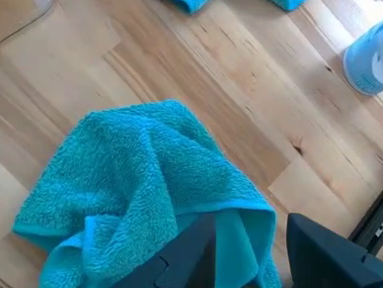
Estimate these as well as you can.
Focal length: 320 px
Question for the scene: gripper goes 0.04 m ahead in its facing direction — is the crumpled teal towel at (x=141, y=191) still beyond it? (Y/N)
Y
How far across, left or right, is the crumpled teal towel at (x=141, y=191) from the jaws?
Left 6.5 cm
